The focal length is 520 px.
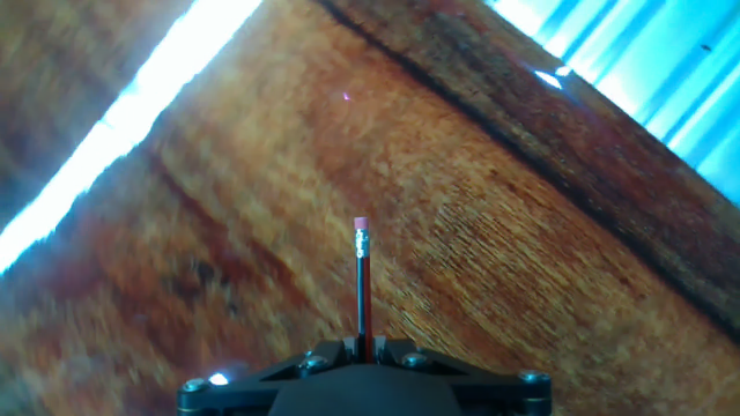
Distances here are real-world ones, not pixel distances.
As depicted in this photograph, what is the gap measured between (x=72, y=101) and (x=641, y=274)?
39.0 centimetres

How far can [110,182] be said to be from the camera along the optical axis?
357mm

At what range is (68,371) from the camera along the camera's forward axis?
0.362m

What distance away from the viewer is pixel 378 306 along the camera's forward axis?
0.341m

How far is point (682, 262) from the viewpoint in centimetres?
32.4

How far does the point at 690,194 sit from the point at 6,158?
0.452 m

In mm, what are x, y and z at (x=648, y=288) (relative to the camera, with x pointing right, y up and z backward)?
(171, -53, -326)

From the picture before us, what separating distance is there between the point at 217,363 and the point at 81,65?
0.222 m

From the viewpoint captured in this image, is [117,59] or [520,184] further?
[117,59]

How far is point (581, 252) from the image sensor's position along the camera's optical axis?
0.328 m

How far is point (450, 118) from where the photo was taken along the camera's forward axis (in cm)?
33.5

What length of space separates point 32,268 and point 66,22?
17.0 centimetres

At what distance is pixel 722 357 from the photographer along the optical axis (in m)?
0.324

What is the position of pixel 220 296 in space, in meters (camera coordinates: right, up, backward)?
(-0.103, -0.063, -0.351)

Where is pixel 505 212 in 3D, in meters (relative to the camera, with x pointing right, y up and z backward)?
(0.084, -0.006, -0.332)

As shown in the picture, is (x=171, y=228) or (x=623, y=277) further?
(x=171, y=228)

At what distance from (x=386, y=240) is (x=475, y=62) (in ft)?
0.417

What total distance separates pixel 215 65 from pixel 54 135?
122 mm

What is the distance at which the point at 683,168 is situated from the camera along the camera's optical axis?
0.322 metres

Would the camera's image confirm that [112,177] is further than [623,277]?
Yes

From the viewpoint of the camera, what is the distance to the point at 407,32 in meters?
0.336
